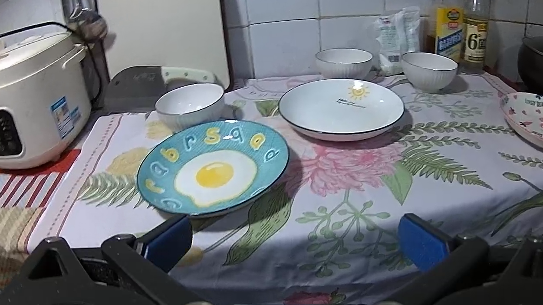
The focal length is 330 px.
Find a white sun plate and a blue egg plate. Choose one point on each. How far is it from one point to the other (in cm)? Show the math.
White sun plate: at (341, 110), depth: about 55.1 cm
Blue egg plate: at (213, 168), depth: about 42.6 cm
Offset across the image: about 21.0 cm
Depth offset = 55.1 - 42.6 = 12.5 cm
Distance = sqrt(offset across the image^2 + depth offset^2) = sqrt(21.0^2 + 12.5^2) = 24.4 cm
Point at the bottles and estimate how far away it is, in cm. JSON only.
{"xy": [450, 17], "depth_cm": 61.4}
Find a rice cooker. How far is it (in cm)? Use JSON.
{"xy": [27, 95], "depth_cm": 39.4}
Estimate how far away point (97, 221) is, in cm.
35.4
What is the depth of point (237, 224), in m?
0.34
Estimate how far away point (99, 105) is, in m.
0.66
